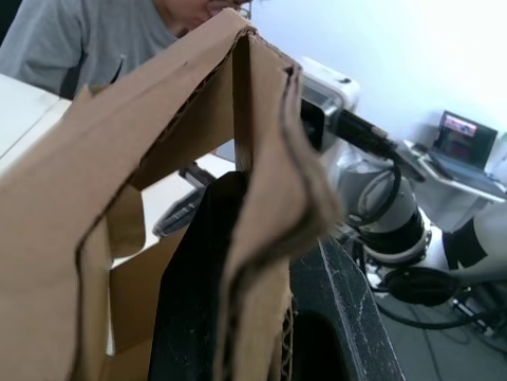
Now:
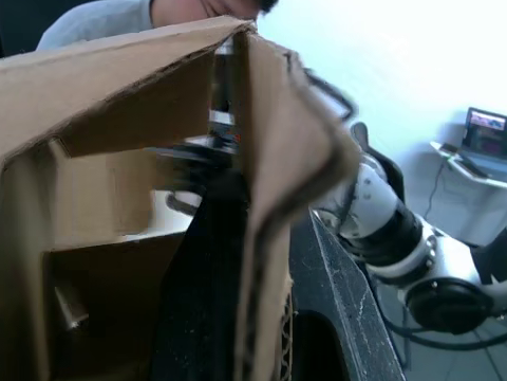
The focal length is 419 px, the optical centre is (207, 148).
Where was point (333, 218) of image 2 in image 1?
hidden
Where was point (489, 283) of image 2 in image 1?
[456, 268]
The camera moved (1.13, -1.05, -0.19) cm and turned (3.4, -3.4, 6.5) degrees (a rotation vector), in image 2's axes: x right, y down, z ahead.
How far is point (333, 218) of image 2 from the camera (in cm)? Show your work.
Match in image 1: hidden, so can't triangulate
Depth ≈ 33.4 cm
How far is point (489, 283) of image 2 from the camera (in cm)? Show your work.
Match in image 1: (456, 268)
Lens distortion: too large to triangulate
Depth ≈ 34.6 cm
